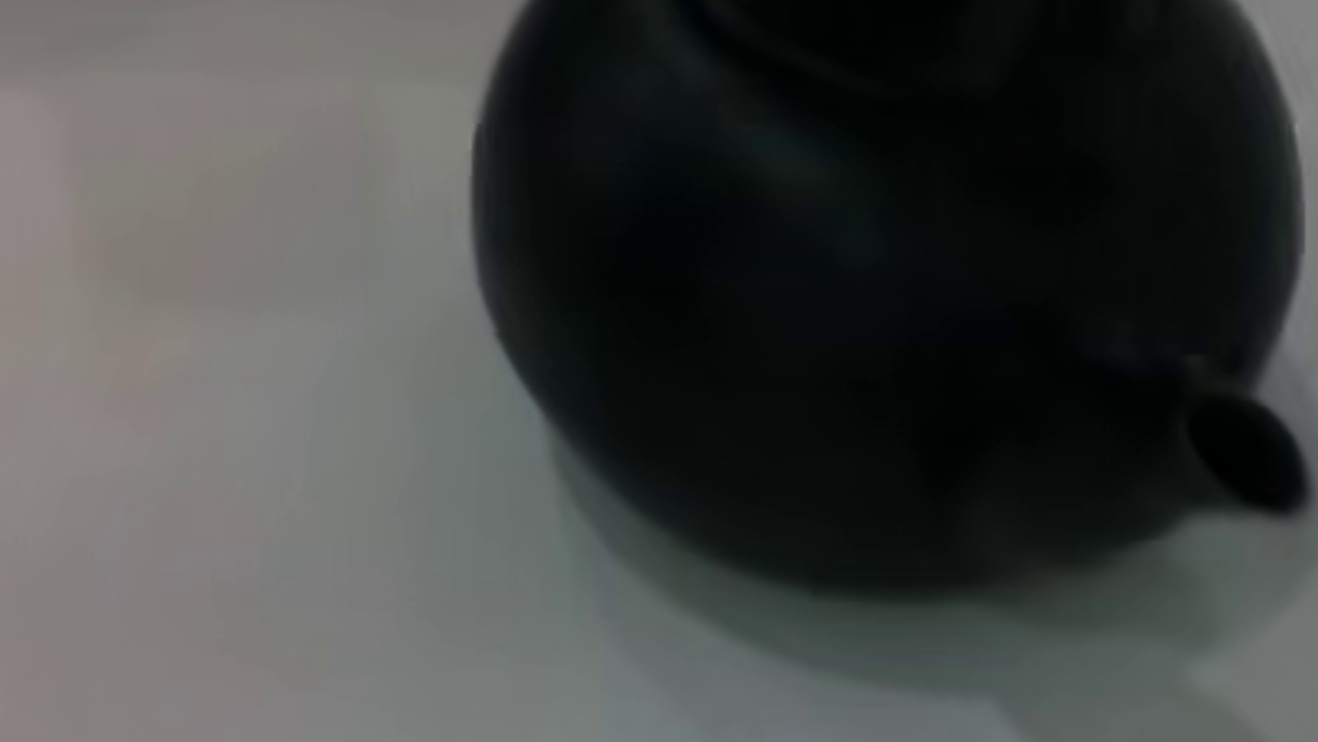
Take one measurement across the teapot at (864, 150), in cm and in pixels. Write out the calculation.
True span ≈ 12.2 cm
Opposite edges: (475, 155), (1292, 145)
Span in the image = √((1292 − 475)² + (155 − 145)²) = 817 px
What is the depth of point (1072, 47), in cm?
25.8
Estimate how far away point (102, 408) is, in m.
0.334
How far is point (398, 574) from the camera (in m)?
0.315
